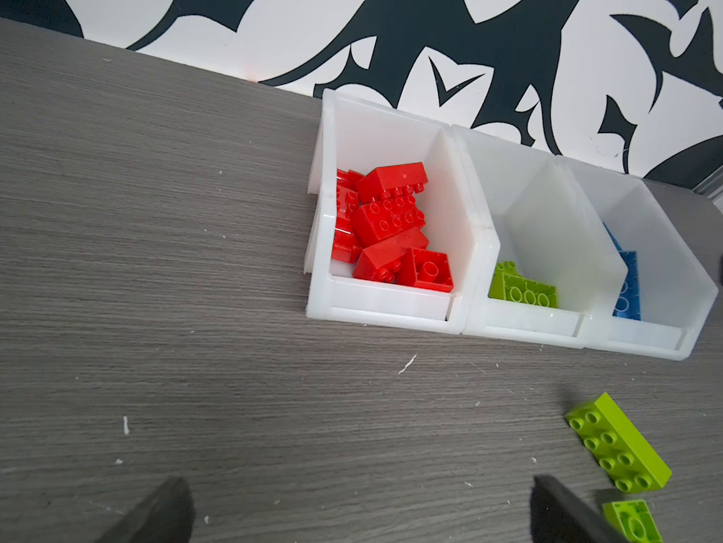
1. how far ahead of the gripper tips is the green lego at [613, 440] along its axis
4.9 in
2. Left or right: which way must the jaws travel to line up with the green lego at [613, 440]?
Right
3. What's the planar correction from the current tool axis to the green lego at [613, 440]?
7.5 in to the right, then 4.6 in down
